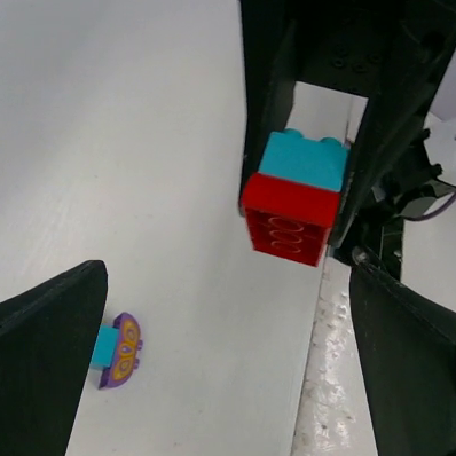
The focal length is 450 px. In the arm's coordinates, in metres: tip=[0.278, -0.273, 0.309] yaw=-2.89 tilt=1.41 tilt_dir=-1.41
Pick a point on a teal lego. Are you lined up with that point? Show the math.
Teal lego: at (295, 158)
Where the gripper would land, going straight down: (69, 384)
Gap right in the image ≈ 0.022 m
Gap up in the image ≈ 0.046 m
Image right, in the arm's axes = (cos(yaw), sin(yaw)) = (cos(-2.89), sin(-2.89)) = (-0.969, -0.249)
Image up, in the arm's axes = (-sin(yaw), cos(yaw)) = (0.249, -0.969)
Move = gap right × image right + gap up × image up = 0.022 × (-0.969, -0.249) + 0.046 × (0.249, -0.969) = (-0.010, -0.050) m
New position = tip + move = (0.278, -0.273) + (-0.010, -0.050) = (0.268, -0.323) m
Length of the move = √((-0.010)² + (-0.050)²) = 0.051 m
Lined up (within 0.02 m)? 0.051 ≥ 0.02, so no
